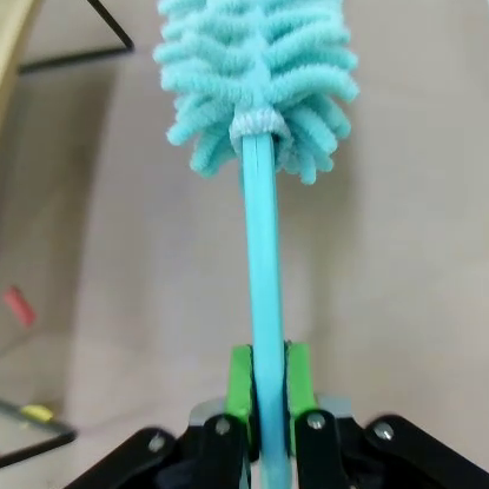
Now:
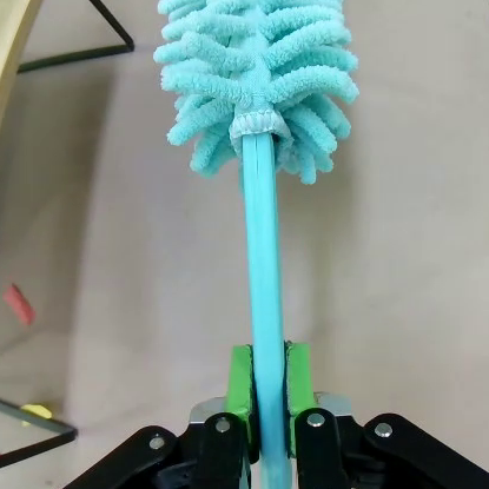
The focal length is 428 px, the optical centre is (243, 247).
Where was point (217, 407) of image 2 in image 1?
[217, 407]
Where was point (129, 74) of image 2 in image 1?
[128, 75]
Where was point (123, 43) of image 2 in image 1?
[122, 43]
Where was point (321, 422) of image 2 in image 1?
[321, 423]
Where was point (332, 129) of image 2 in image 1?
[333, 128]
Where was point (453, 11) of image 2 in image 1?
[451, 13]
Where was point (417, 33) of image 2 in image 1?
[416, 35]
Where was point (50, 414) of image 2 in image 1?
[50, 415]
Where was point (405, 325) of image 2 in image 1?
[404, 326]
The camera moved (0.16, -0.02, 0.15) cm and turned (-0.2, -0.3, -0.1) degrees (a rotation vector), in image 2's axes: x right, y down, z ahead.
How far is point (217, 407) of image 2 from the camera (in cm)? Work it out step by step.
Match in image 1: (217, 407)
Lens distortion: too large to triangulate
Depth ≈ 11.6 cm
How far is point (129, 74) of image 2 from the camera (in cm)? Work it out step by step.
Match in image 1: (128, 75)
Lens distortion: too large to triangulate
Depth ≈ 41.5 cm
